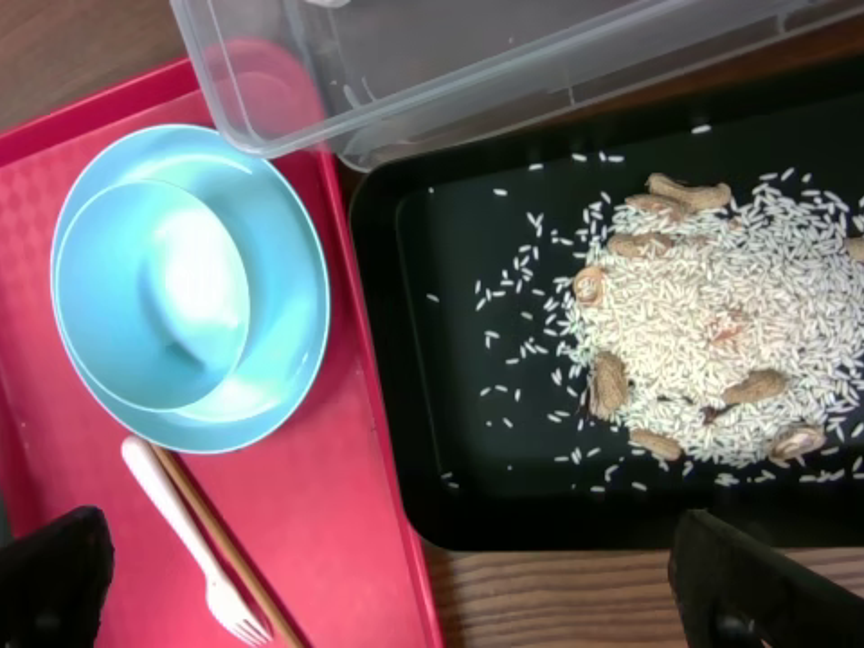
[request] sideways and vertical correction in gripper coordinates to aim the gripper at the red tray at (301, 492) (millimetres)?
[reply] Left 54 millimetres, down 164 millimetres.
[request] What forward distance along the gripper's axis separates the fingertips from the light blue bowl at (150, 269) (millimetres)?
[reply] 257 millimetres.
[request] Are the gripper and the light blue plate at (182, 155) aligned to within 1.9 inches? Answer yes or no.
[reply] No.
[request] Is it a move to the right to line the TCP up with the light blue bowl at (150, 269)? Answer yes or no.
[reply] No.
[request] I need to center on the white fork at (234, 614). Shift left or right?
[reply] Left.
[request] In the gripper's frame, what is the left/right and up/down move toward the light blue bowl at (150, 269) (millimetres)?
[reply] Left 145 millimetres, down 44 millimetres.
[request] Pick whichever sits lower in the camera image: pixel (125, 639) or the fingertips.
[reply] Pixel (125, 639).
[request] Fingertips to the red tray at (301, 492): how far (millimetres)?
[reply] 265 millimetres.
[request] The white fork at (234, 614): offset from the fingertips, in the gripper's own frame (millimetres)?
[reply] Left 99 millimetres, down 249 millimetres, forward 184 millimetres.
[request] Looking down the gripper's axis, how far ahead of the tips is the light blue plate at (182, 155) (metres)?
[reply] 0.258 metres.
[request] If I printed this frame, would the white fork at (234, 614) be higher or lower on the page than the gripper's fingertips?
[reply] Lower.
